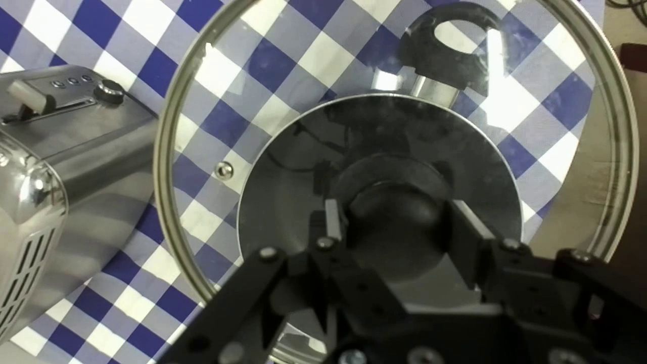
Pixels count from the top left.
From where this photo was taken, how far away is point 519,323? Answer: 8.4 centimeters
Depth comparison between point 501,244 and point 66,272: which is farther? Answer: point 66,272
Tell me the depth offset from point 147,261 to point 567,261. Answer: -36.2 centimeters
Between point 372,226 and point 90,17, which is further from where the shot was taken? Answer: point 90,17
